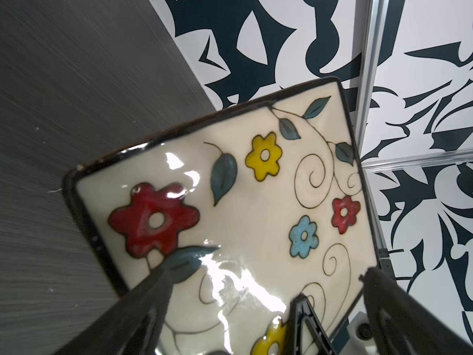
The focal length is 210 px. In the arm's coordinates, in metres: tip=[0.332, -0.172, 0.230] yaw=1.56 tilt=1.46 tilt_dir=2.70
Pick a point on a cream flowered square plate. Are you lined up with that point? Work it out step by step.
Cream flowered square plate: at (235, 198)
Where the gripper would land if lowered vertically: left of the image
Gap right in the image: about 0.014 m
Gap up in the image: about 0.051 m
Image right, in the arm's axes = (cos(yaw), sin(yaw)) = (cos(1.56), sin(1.56)) = (0.011, 1.000)
Image up, in the arm's axes = (-sin(yaw), cos(yaw)) = (-1.000, 0.011)
Move = gap right * image right + gap up * image up = 0.014 * (0.011, 1.000) + 0.051 * (-1.000, 0.011) = (-0.051, 0.015) m
New position = tip + move = (0.332, -0.172) + (-0.051, 0.015) = (0.281, -0.157) m
Distance to move = sqrt((-0.051)^2 + 0.015^2) = 0.053 m
Lined up (within 0.02 m)? 0.053 >= 0.02, so no
